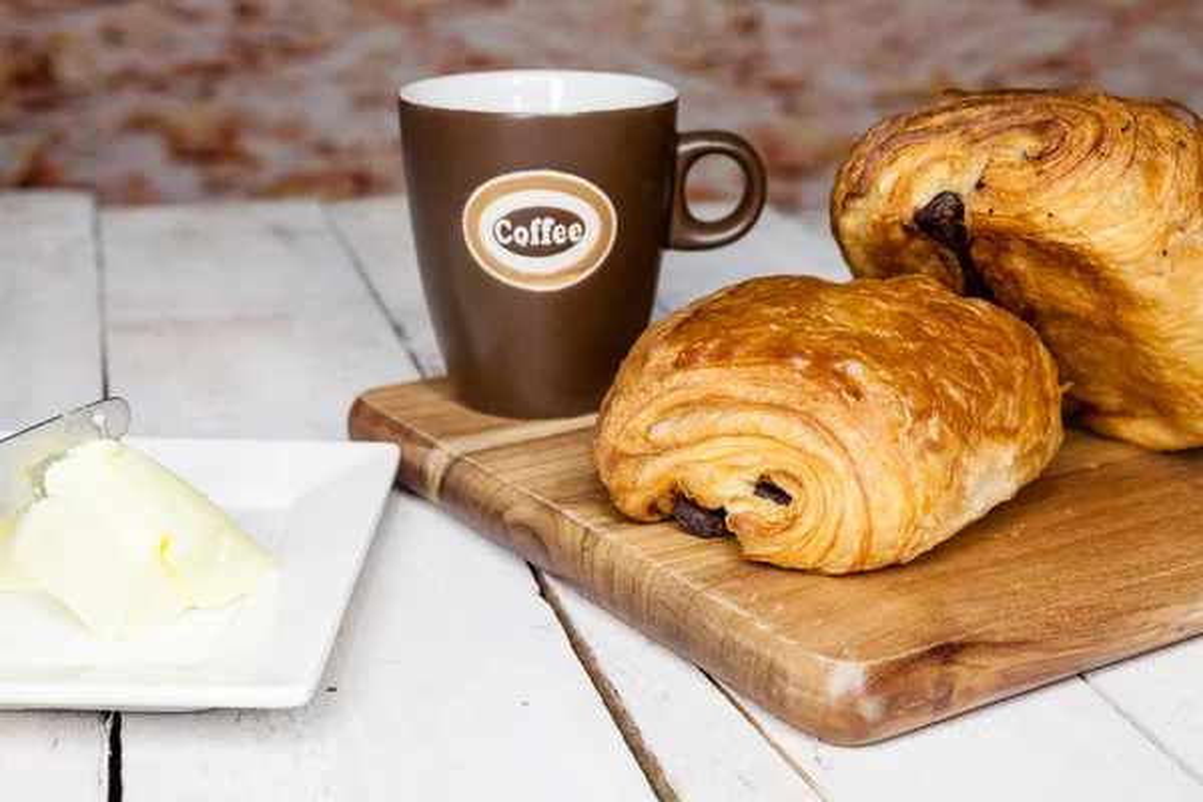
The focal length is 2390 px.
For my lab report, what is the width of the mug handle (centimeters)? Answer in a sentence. To grasp the mug handle, the gripper must open about 2.7 cm.
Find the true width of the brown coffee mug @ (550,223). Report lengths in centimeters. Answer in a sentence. To grasp the brown coffee mug @ (550,223), the gripper must open about 9.5 cm.
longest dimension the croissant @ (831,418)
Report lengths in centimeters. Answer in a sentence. In the real world, the longest dimension of the croissant @ (831,418) is about 11.5 cm.
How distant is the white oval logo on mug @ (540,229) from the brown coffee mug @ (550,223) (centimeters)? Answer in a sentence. Going straight from the brown coffee mug @ (550,223) to the white oval logo on mug @ (540,229) covers 0.3 cm.
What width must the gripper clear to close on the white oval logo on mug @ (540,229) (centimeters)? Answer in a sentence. The breadth of the white oval logo on mug @ (540,229) is about 4.3 cm.
